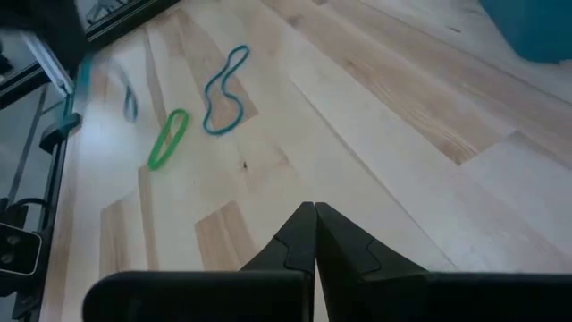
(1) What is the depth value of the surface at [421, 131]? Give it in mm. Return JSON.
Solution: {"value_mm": 205}
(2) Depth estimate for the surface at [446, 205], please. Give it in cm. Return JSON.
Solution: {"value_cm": 17.1}
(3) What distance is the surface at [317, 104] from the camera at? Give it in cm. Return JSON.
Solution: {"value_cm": 25.6}
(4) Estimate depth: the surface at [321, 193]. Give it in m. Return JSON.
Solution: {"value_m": 0.204}
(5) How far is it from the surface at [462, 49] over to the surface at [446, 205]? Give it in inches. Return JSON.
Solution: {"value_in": 5.6}
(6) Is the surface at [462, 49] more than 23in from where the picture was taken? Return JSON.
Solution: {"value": false}
